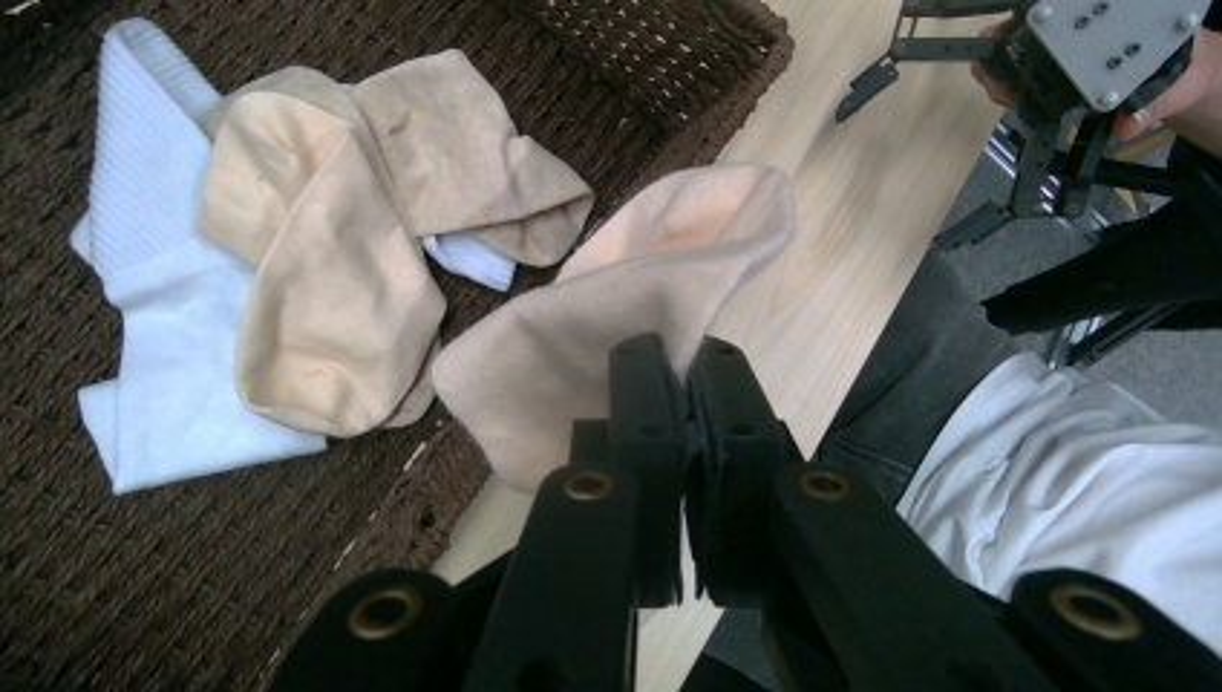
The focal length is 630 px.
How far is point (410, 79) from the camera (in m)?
0.29
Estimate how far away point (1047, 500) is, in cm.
39.7
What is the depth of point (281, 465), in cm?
28.4
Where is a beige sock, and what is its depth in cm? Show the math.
Position in the image: (344, 309)
Opposite edges: (290, 99), (360, 432)
Apparent size = sqrt((360 - 290)^2 + (432 - 99)^2) = 340 px
True size ≈ 14.4 cm
Distance = focal length * true size / apparent size = 630 * 14.4 / 340 = 26.7 cm
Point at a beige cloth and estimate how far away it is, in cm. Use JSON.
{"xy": [566, 333], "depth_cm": 12.9}
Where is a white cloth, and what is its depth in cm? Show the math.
Position in the image: (177, 431)
Opposite edges: (100, 95), (216, 470)
Apparent size = sqrt((216 - 100)^2 + (470 - 95)^2) = 393 px
True size ≈ 15.7 cm
Distance = focal length * true size / apparent size = 630 * 15.7 / 393 = 25.2 cm
